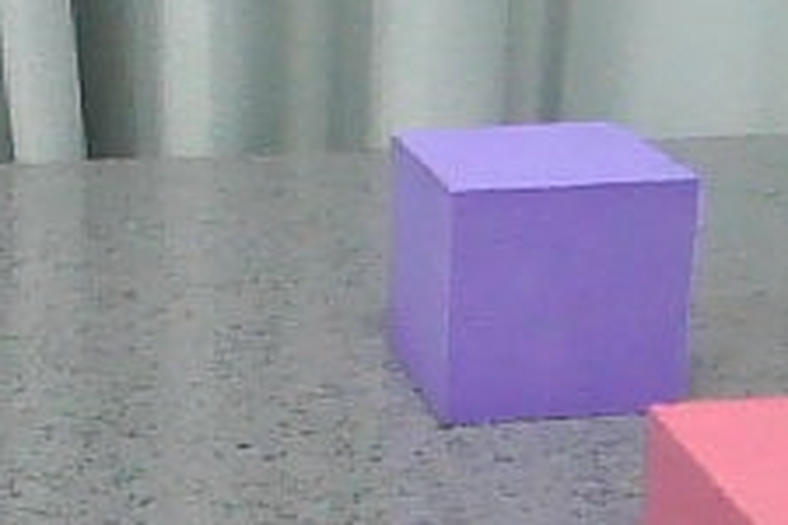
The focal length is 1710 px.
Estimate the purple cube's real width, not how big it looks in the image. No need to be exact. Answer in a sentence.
That'd be about 8 cm.
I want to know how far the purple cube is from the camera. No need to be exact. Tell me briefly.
Roughly 40 cm.
